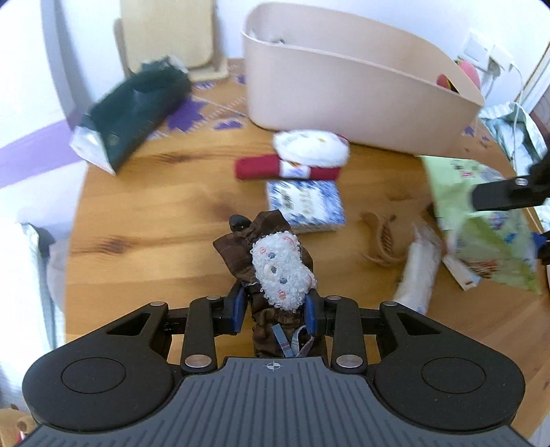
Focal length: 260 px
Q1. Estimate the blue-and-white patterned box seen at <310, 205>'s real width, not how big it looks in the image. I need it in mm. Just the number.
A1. 67

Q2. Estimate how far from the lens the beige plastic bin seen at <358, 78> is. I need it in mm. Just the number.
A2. 199

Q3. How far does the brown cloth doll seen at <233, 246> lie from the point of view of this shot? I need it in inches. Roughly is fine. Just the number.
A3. 6

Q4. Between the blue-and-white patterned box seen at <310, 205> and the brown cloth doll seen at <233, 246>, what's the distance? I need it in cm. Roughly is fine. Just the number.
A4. 11

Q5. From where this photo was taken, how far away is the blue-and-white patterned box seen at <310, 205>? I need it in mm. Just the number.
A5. 228

